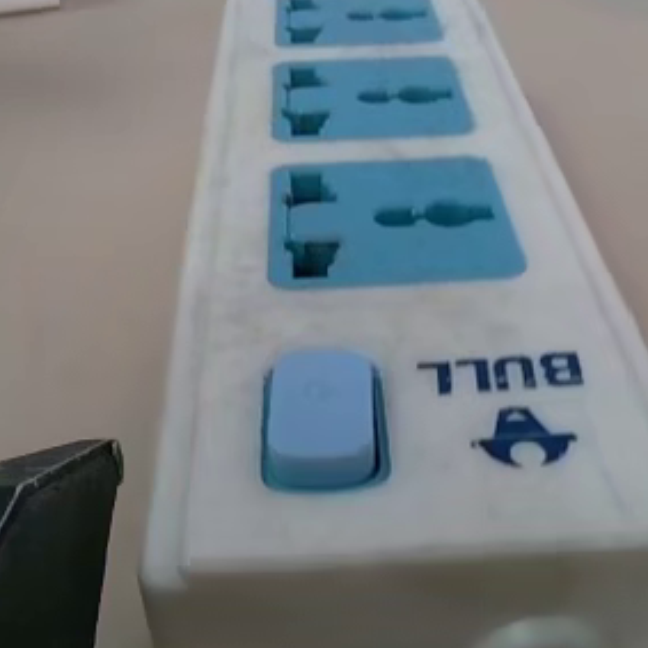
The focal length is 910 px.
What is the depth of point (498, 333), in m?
0.10
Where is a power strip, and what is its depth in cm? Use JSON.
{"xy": [431, 479], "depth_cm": 8.4}
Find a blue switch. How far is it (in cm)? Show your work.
Position in the image: (324, 392)
Opposite edges: (264, 420), (381, 420)
Size in the image = 381 - 264 = 117 px
True size ~ 1.1 cm
Distance = focal length * true size / size in the image = 910 * 1.1 / 117 = 8.6 cm
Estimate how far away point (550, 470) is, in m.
0.08
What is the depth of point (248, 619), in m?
0.08
